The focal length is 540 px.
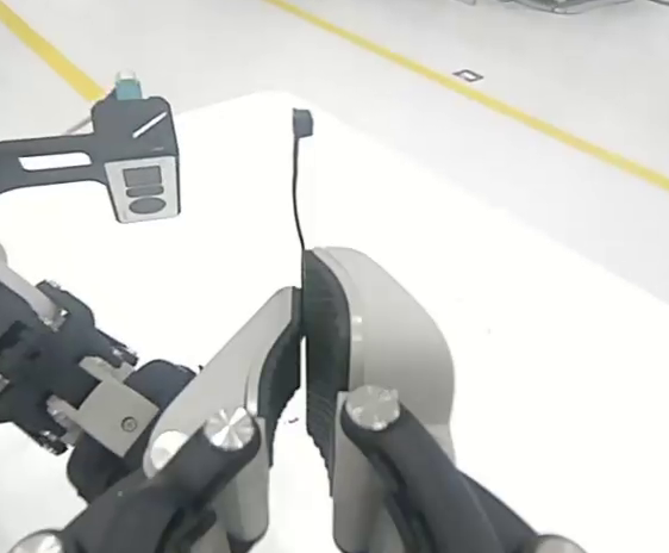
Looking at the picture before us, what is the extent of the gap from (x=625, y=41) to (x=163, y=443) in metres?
3.882

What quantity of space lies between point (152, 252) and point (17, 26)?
2.772m

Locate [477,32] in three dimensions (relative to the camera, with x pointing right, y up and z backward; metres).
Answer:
(0.827, 1.425, -3.166)

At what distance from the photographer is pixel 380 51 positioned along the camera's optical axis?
2836 mm

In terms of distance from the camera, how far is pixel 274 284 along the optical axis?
506 mm

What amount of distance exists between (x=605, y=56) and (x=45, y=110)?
288.3 centimetres

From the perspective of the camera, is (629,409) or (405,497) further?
(629,409)

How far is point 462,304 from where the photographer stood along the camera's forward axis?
513 millimetres

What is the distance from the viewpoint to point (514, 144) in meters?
2.265

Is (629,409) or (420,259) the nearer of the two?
(629,409)

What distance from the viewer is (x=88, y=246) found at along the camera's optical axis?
0.514 m

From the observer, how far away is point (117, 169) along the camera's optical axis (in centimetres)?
22.4

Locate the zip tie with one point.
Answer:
[295,190]

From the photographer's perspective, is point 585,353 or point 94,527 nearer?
point 94,527

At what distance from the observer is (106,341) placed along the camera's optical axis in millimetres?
191

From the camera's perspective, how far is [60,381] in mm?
171

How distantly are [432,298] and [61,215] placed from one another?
0.393 metres

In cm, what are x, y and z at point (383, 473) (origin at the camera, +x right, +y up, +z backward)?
(0.7, -2.8, -7.6)
